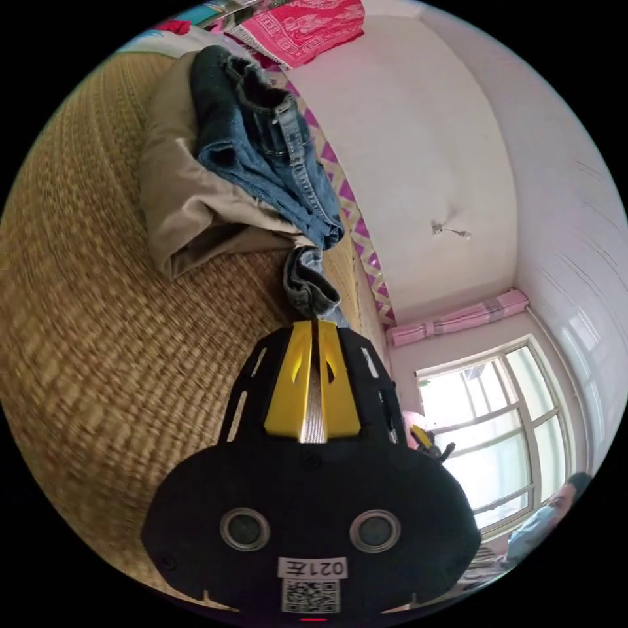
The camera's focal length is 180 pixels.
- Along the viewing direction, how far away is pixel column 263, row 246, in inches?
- 10 in or so.
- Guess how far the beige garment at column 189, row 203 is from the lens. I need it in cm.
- Somewhere near 9 cm.
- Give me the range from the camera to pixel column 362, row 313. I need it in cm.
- 99 cm, roughly.
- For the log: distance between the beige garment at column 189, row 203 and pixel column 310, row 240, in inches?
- It's about 11 in.
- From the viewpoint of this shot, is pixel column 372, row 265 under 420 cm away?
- yes
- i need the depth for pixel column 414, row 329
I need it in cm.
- Somewhere near 242 cm.
